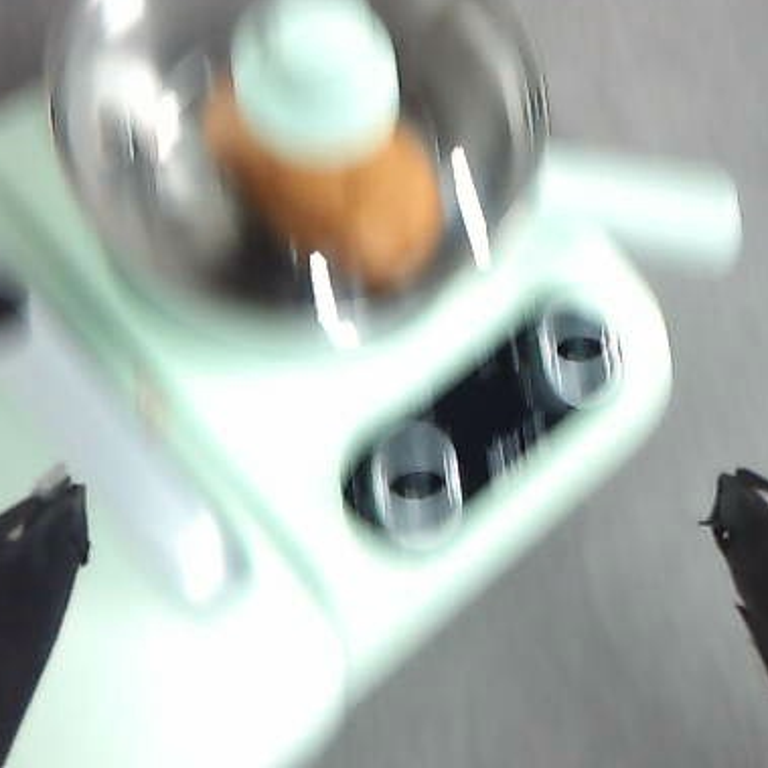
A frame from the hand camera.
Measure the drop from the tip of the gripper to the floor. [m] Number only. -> 0.287
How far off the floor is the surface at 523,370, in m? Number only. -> 0.060
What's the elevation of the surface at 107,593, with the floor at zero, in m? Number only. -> 0.087
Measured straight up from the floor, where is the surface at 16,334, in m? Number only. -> 0.124
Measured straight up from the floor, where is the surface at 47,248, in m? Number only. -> 0.064
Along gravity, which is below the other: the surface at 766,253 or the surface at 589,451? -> surface at 766,253
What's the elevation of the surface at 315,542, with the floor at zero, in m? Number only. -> 0.059
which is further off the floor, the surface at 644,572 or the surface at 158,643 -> surface at 158,643
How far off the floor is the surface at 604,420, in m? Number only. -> 0.057
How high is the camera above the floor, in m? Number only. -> 0.411
